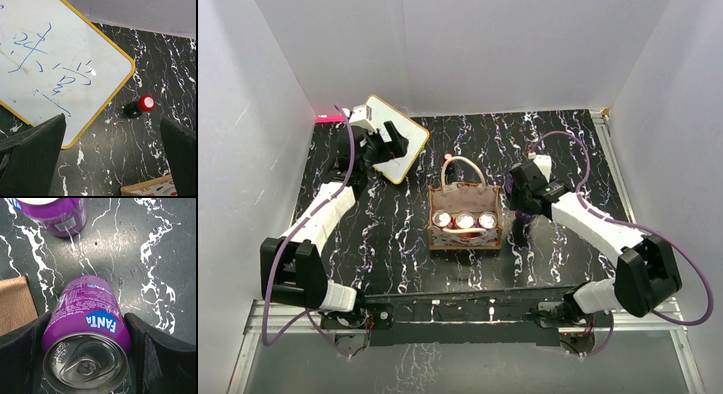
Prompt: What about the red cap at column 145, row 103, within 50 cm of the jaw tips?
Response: yes

